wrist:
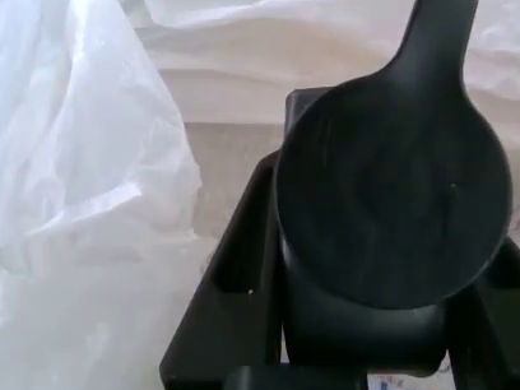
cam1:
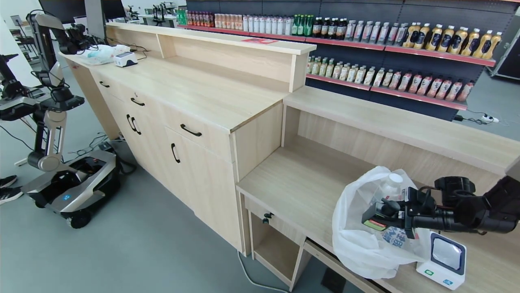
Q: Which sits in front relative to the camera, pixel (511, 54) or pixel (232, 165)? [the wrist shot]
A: pixel (511, 54)
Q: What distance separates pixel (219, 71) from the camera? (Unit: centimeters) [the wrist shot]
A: 22.5
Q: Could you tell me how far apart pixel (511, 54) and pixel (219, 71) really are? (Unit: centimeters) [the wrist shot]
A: 14.2
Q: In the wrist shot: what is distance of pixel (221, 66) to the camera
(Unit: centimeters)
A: 22.3
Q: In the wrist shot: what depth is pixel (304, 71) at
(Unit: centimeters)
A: 22.2
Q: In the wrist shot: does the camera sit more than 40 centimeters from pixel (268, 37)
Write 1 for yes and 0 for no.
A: 0
